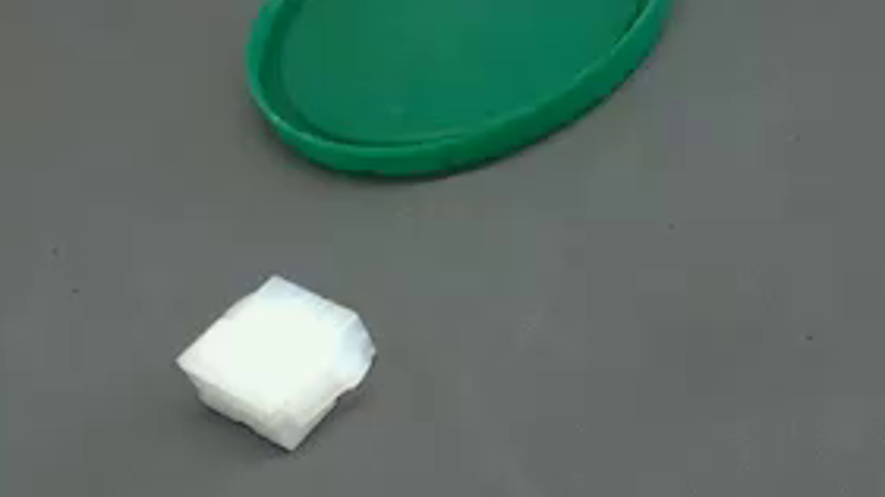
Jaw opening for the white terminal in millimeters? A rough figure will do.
26mm

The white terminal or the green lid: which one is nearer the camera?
The white terminal

